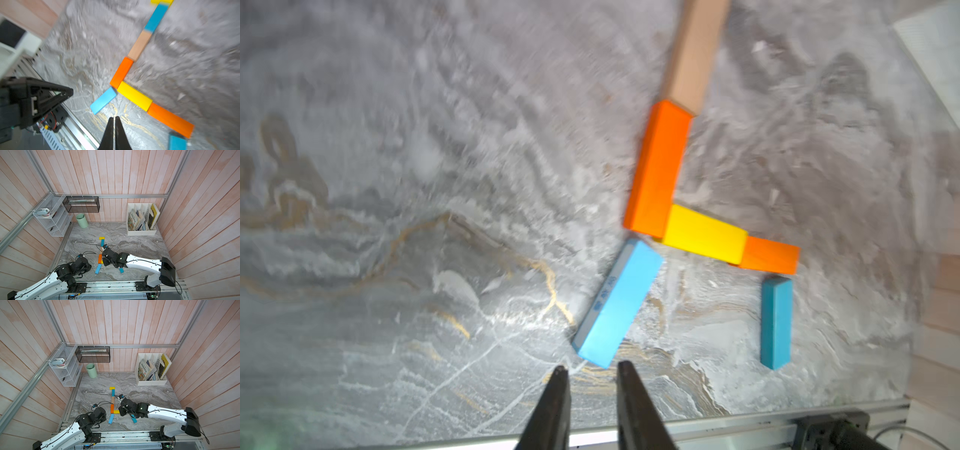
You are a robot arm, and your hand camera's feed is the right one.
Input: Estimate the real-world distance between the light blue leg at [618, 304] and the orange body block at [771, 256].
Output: About 168mm
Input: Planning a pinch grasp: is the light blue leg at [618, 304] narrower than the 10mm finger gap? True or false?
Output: False
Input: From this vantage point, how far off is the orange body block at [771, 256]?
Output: About 242mm
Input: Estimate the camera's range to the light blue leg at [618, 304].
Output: About 177mm
